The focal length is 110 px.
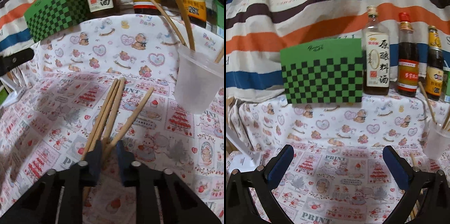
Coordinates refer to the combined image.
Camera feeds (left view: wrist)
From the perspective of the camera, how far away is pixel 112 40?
0.191 metres

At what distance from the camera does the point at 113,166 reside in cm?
11.5

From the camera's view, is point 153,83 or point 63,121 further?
point 153,83

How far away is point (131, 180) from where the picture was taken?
63 millimetres

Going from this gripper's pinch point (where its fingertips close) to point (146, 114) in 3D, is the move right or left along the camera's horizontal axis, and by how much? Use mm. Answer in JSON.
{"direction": "right", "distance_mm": 57}

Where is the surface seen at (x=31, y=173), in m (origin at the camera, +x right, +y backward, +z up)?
(-0.127, -0.110, -0.096)

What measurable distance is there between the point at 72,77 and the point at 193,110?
0.989 ft

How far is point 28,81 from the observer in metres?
0.397

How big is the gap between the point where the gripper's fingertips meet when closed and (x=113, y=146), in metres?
0.006

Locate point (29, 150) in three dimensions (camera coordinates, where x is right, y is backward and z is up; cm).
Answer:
(-14.9, -13.8, -6.7)

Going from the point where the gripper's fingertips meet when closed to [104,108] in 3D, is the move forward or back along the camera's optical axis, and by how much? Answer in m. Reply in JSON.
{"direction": "forward", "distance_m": 0.047}

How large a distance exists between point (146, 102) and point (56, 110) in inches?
6.84

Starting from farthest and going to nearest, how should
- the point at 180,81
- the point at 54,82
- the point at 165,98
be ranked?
the point at 54,82, the point at 165,98, the point at 180,81

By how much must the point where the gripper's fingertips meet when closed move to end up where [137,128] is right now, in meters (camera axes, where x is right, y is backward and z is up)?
(0.038, -0.019, 0.018)

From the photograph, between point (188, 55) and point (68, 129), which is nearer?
point (188, 55)

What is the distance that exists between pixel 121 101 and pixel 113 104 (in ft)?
0.057

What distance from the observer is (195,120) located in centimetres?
13.9

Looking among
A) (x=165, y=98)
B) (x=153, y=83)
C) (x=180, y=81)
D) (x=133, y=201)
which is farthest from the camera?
(x=153, y=83)

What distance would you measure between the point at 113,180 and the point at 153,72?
224mm

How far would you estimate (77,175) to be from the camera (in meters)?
0.062

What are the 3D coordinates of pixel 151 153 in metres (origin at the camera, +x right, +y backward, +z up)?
(0.050, -0.120, -0.052)

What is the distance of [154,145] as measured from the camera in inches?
4.98

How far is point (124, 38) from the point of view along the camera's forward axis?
0.583ft

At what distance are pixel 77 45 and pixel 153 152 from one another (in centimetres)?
28.3

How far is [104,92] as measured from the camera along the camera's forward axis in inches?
8.28

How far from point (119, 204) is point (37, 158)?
141mm

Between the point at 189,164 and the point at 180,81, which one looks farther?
the point at 180,81
